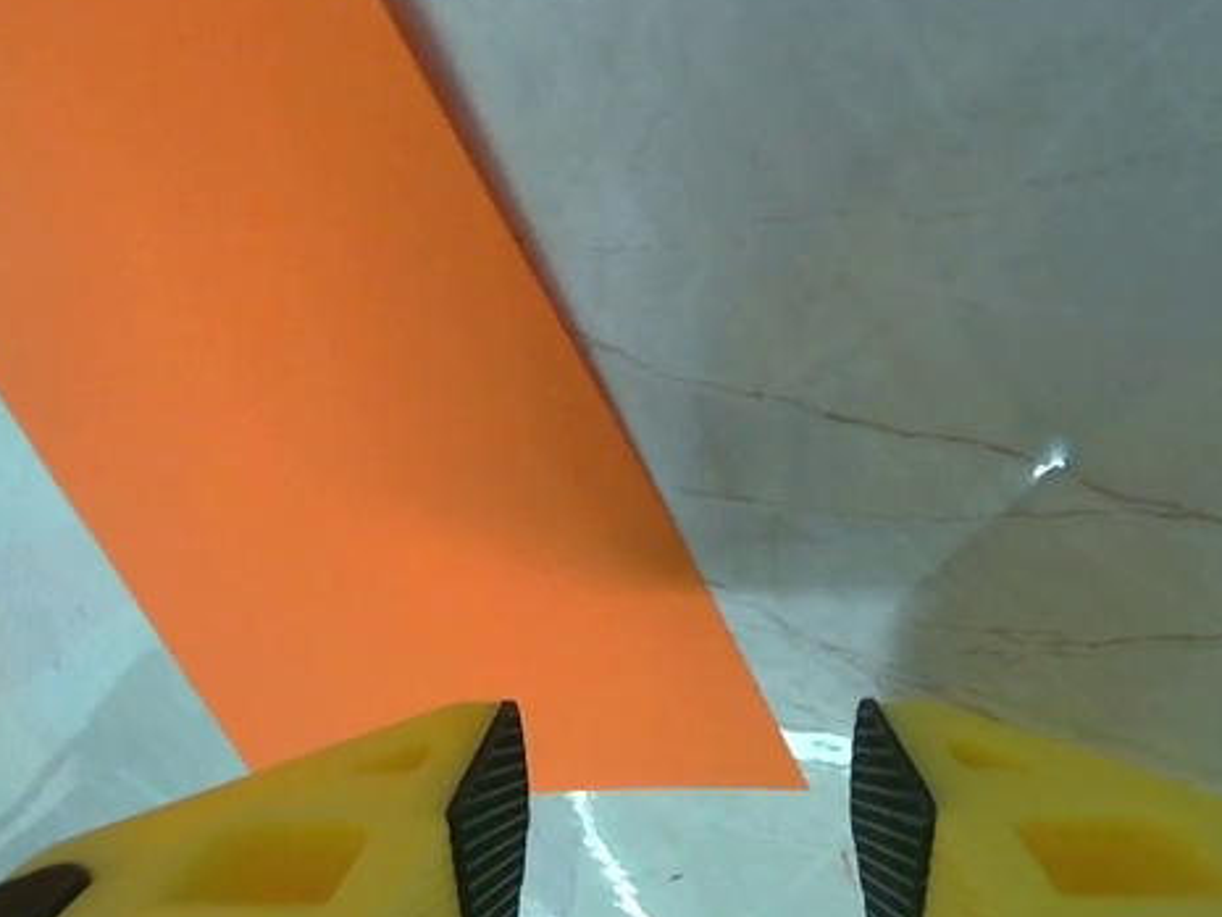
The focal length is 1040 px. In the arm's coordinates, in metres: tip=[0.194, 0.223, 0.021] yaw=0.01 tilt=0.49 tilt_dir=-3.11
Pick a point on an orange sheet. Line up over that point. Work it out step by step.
Orange sheet: at (148, 137)
Going straight down, the gripper lands at: (751, 657)
Offset right in the picture ≈ -0.073 m
Offset up in the picture ≈ 0.046 m
Picture right, in the arm's axes = (cos(yaw), sin(yaw)) = (cos(0.01), sin(0.01)) = (1.000, 0.010)
Picture up, in the arm's axes = (-sin(yaw), cos(yaw)) = (-0.010, 1.000)
Move = offset right × picture right + offset up × picture up = -0.073 × (1.000, 0.010) + 0.046 × (-0.010, 1.000) = (-0.073, 0.045) m
New position = tip + move = (0.194, 0.223) + (-0.073, 0.045) = (0.121, 0.268) m
Length of the move = √((-0.073)² + 0.045²) = 0.086 m
Lined up before the move (within 0.02 m)? 0.086 ≥ 0.02, so no
